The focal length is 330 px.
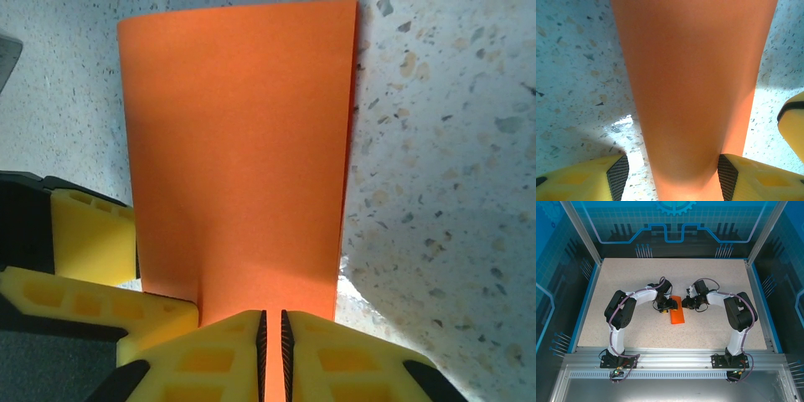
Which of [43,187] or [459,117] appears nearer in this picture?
[459,117]

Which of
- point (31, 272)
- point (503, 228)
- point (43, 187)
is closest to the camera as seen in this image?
point (503, 228)

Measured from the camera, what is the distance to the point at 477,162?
0.239 feet

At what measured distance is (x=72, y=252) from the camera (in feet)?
0.505

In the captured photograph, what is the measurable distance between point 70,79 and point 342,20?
0.216 meters

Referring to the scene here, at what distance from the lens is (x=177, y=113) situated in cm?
11.1

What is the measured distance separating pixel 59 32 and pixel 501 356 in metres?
0.295

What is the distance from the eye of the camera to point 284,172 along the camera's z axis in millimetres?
102

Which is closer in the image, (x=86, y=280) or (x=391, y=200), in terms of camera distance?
(x=391, y=200)

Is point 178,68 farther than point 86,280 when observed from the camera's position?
No

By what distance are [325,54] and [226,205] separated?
2.21 inches

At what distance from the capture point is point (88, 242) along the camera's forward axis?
0.155 metres

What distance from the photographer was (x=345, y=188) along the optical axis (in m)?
0.097

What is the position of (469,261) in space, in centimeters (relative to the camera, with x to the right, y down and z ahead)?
(4.8, 1.4, 7.8)

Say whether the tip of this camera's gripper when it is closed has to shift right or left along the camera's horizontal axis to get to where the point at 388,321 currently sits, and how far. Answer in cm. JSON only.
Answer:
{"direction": "right", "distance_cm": 3.3}

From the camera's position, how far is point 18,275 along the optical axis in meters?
0.090

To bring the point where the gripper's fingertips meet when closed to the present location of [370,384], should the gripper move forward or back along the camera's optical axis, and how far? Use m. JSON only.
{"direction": "back", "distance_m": 0.037}

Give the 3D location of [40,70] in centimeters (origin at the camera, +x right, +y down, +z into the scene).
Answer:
(-19.0, -11.1, 27.0)

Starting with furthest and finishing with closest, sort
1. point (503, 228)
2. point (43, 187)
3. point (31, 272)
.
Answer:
point (43, 187), point (31, 272), point (503, 228)

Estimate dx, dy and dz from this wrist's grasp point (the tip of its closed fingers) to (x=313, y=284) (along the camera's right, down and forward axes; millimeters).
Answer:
(13, -8, 14)

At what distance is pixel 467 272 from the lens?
0.257ft

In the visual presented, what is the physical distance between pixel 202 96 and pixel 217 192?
0.032 meters

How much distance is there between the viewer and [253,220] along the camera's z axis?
11.0cm

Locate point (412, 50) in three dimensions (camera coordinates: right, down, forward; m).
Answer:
(0.034, -0.037, 0.078)

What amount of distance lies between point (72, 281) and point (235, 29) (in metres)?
0.090

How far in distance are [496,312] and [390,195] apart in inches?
1.43

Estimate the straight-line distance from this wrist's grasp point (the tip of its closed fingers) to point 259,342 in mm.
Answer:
18
